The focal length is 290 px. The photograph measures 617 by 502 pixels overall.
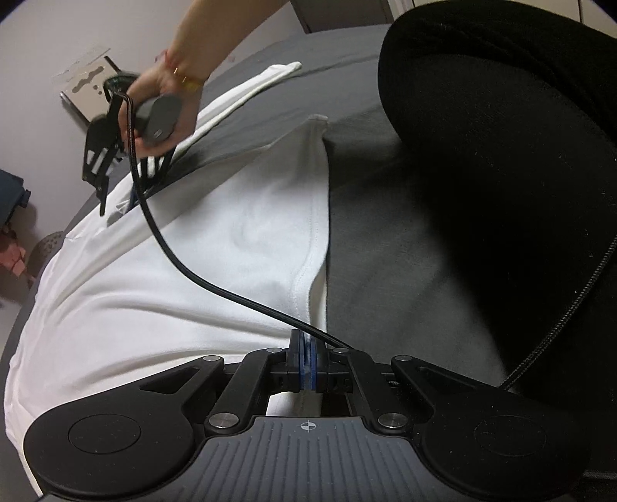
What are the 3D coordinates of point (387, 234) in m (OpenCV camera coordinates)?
(0.054, -0.022, 0.186)

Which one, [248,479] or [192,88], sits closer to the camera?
[248,479]

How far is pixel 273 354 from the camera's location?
10.5 cm

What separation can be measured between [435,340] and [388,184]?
12.4 centimetres

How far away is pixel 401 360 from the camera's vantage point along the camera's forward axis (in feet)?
0.31

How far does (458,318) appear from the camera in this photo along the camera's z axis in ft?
0.46

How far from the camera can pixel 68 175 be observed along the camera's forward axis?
3.814 ft

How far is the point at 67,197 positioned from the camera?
120.0cm

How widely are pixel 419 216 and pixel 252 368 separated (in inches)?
5.86

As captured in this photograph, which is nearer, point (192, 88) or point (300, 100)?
point (192, 88)

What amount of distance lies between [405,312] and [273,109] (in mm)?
352

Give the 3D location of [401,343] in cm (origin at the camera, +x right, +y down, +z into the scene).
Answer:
(5.1, 4.0, 14.5)

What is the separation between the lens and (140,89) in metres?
0.21

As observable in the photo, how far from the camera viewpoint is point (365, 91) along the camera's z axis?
30.8 cm

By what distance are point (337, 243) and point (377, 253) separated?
30 millimetres

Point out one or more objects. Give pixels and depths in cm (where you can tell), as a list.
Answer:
- glossy black cable [182,268]
- grey sheet [385,251]: 17.9 cm
- white garment [173,290]

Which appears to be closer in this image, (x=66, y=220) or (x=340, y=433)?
(x=340, y=433)

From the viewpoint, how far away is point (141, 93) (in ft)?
0.69
